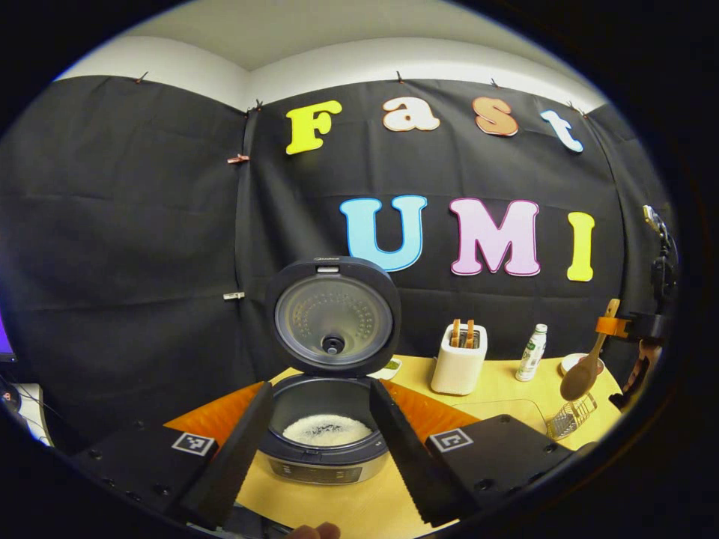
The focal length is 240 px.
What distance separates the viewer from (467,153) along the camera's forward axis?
2.456 feet

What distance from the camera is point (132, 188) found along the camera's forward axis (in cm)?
48.0

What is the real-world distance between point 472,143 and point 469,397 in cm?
96.5

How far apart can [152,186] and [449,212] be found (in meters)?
1.078

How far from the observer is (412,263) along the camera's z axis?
2.821 ft

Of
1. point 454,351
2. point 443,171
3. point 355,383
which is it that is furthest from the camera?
point 443,171

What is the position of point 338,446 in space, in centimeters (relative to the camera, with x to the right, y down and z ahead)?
(-1.4, 26.3, 23.3)

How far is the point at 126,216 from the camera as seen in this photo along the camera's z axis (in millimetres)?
478

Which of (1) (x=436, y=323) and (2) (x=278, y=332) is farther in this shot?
(1) (x=436, y=323)

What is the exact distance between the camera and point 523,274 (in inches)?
28.43

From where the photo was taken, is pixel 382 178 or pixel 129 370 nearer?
pixel 129 370

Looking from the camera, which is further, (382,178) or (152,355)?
(382,178)

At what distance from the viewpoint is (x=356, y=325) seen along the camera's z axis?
414mm

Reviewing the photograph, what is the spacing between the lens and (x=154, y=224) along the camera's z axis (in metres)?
0.588

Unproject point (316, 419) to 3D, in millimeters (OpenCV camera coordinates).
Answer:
(-72, 346, 391)

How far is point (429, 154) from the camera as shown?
803mm

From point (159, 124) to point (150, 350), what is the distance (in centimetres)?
99.3

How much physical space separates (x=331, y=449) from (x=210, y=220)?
987mm

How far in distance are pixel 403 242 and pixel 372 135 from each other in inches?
20.74

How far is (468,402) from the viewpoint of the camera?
1.624 feet

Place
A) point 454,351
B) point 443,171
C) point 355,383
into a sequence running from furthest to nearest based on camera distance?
point 443,171, point 454,351, point 355,383

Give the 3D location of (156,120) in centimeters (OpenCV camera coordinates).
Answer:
(-74.6, -69.1, 49.4)

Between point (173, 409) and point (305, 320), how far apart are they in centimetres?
78.6
